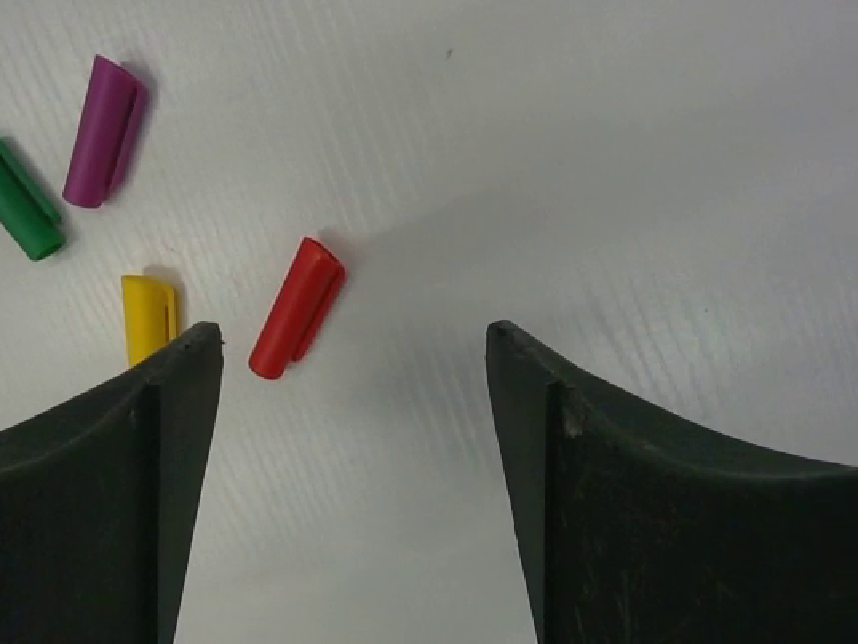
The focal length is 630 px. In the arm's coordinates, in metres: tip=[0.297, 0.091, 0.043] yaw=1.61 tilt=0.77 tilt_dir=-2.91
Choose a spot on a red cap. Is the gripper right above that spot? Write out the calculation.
Red cap: pixel (317, 277)
Where the gripper would land: (372, 310)
Gap right in the picture ≈ -0.015 m
Gap up in the picture ≈ 0.011 m
Picture right, in the arm's axes = (cos(yaw), sin(yaw)) = (cos(1.61), sin(1.61)) = (-0.039, 0.999)
Picture up, in the arm's axes = (-sin(yaw), cos(yaw)) = (-0.999, -0.039)
Move = gap right · picture right + gap up · picture up = -0.015 · (-0.039, 0.999) + 0.011 · (-0.999, -0.039) = (-0.010, -0.015) m
Goal = tip + move = (0.297, 0.091) + (-0.010, -0.015) = (0.287, 0.076) m
Distance to move = √((-0.010)² + (-0.015)²) = 0.018 m
Lined up (within 0.02 m)? 0.018 < 0.02, so yes
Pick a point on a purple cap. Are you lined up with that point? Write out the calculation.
Purple cap: pixel (117, 96)
Where the gripper would land: (372, 310)
Gap right in the picture ≈ -0.069 m
Gap up in the picture ≈ 0.060 m
Picture right, in the arm's axes = (cos(yaw), sin(yaw)) = (cos(1.61), sin(1.61)) = (-0.039, 0.999)
Picture up, in the arm's axes = (-sin(yaw), cos(yaw)) = (-0.999, -0.039)
Move = gap right · picture right + gap up · picture up = -0.069 · (-0.039, 0.999) + 0.060 · (-0.999, -0.039) = (-0.057, -0.071) m
Goal = tip + move = (0.297, 0.091) + (-0.057, -0.071) = (0.240, 0.020) m
Distance to move = √((-0.057)² + (-0.071)²) = 0.091 m
Lined up (within 0.02 m)? 0.091 ≥ 0.02, so no
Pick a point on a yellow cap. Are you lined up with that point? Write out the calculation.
Yellow cap: pixel (149, 299)
Where the gripper would land: (372, 310)
Gap right in the picture ≈ -0.064 m
Gap up in the picture ≈ 0.003 m
Picture right, in the arm's axes = (cos(yaw), sin(yaw)) = (cos(1.61), sin(1.61)) = (-0.039, 0.999)
Picture up, in the arm's axes = (-sin(yaw), cos(yaw)) = (-0.999, -0.039)
Move = gap right · picture right + gap up · picture up = -0.064 · (-0.039, 0.999) + 0.003 · (-0.999, -0.039) = (-0.001, -0.064) m
Goal = tip + move = (0.297, 0.091) + (-0.001, -0.064) = (0.296, 0.027) m
Distance to move = √((-0.001)² + (-0.064)²) = 0.064 m
Lined up (within 0.02 m)? 0.064 ≥ 0.02, so no
